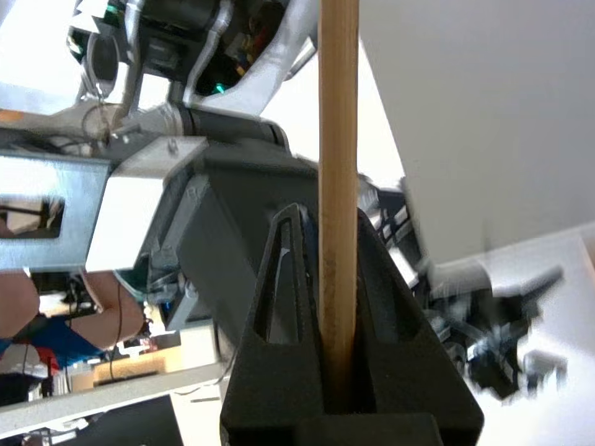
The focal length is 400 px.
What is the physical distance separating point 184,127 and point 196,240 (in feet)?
0.45

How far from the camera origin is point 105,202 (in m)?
0.36

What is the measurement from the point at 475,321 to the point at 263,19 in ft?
2.00

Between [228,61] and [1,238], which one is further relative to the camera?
[228,61]

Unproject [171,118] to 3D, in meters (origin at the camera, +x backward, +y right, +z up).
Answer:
(-0.470, -0.149, 0.124)

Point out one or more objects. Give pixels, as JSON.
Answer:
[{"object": "chopsticks", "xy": [339, 186]}]

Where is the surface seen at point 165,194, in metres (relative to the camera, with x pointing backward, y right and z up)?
(-0.384, -0.129, 0.028)

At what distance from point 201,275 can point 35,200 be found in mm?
169

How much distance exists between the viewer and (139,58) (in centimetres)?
68.2

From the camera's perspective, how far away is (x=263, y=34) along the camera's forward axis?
2.414 ft

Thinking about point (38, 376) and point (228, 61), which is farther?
point (38, 376)

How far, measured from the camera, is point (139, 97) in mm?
716

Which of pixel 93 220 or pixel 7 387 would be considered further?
pixel 7 387

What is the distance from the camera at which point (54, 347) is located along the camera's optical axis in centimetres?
130.1

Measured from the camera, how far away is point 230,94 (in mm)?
831

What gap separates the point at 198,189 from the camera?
0.41 m

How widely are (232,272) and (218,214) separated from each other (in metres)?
0.06

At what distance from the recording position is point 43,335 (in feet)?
4.22
